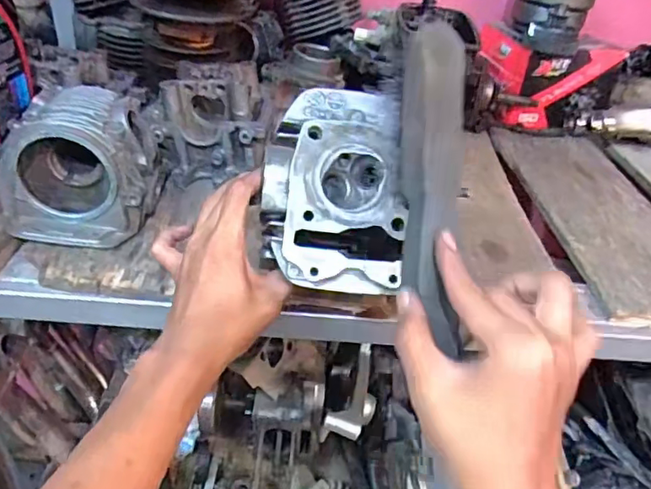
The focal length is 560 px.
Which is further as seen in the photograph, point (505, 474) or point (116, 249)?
point (116, 249)

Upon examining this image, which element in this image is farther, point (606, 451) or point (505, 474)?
point (606, 451)

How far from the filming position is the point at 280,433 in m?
0.909

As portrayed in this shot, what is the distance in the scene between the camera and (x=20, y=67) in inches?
20.84

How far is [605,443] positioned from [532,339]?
2.683 ft

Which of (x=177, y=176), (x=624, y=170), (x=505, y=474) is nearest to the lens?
(x=505, y=474)

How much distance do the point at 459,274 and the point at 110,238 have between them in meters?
0.333

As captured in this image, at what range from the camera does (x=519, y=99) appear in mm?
804

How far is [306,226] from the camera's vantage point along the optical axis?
40.5cm

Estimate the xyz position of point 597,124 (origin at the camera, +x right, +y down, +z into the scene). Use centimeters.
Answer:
(39.9, -17.6, 82.7)

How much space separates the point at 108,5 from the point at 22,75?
275mm

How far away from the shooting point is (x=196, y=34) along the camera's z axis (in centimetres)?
65.5

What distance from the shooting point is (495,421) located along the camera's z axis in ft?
0.900

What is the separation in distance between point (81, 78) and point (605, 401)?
988 mm

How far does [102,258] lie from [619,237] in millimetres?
534

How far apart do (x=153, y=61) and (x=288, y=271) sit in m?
0.417

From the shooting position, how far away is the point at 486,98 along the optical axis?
31.08 inches

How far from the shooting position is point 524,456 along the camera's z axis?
0.893 ft

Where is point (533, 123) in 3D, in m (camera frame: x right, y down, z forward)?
(0.311, -0.181, 0.843)

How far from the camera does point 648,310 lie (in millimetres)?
520

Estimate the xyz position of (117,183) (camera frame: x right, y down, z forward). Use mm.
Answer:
(-180, -53, 487)

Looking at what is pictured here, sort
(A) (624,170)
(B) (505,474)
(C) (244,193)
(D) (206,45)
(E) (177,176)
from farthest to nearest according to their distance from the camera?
1. (A) (624,170)
2. (D) (206,45)
3. (E) (177,176)
4. (C) (244,193)
5. (B) (505,474)

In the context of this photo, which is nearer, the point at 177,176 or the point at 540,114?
the point at 177,176
